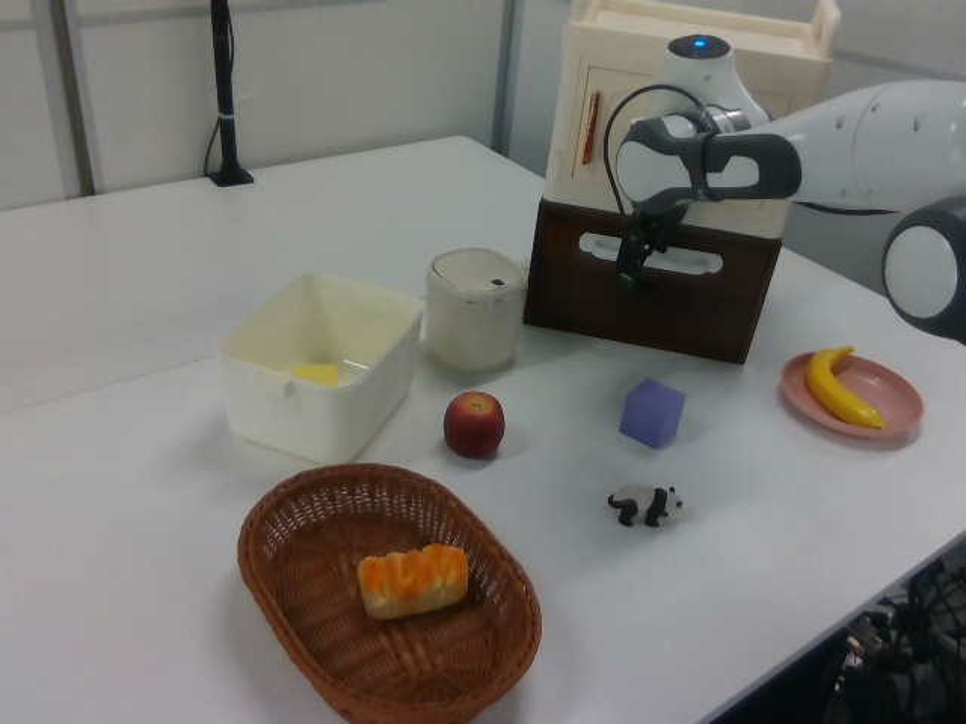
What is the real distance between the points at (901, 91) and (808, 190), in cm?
11.2
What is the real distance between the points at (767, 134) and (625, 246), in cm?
36.4
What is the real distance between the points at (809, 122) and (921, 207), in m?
0.125
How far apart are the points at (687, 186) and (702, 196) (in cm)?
2.1
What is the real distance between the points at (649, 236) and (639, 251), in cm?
2.9
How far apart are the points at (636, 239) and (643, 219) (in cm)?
2.9
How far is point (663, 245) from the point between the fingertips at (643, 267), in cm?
4.6
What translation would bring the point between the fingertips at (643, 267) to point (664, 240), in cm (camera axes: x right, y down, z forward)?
3.1, -3.9, 0.5
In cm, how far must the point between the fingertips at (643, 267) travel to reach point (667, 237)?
5.4
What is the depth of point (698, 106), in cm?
103.1
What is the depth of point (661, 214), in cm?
116.8
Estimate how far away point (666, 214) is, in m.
1.168
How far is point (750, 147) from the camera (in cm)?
84.7
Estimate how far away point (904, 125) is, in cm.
73.2
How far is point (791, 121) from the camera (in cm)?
83.2
